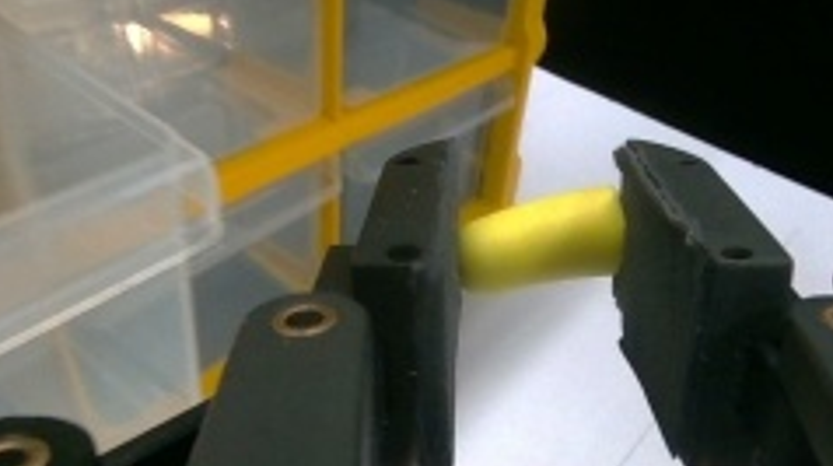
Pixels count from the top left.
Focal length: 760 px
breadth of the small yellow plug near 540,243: 1.1 centimeters
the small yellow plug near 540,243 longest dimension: 2.2 centimeters
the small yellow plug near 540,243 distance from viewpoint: 9.9 centimeters
